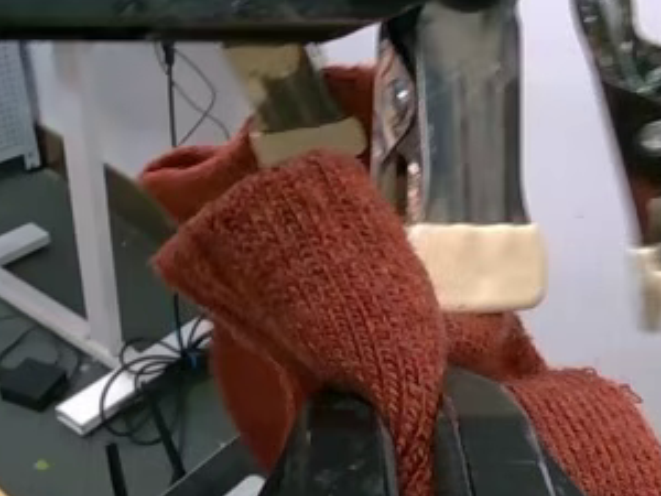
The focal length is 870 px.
<question>closer to camera: the spot at pixel (446, 450) or the spot at pixel (435, 221)?</question>
<answer>the spot at pixel (446, 450)</answer>
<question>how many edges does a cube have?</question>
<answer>A cube has 12 edges.</answer>
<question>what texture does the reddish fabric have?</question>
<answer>ribbed knit</answer>
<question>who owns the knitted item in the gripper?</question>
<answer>Can't tell who owns it from a photo.</answer>
<question>Find the depth of the spot at pixel (166, 166). Round it. Write numbers in words.</question>
<answer>nineteen centimetres</answer>
<question>Which is the far one, the spot at pixel (93, 336) or the spot at pixel (463, 259)?</question>
<answer>the spot at pixel (93, 336)</answer>
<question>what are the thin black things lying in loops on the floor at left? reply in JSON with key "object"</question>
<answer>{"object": "cables"}</answer>
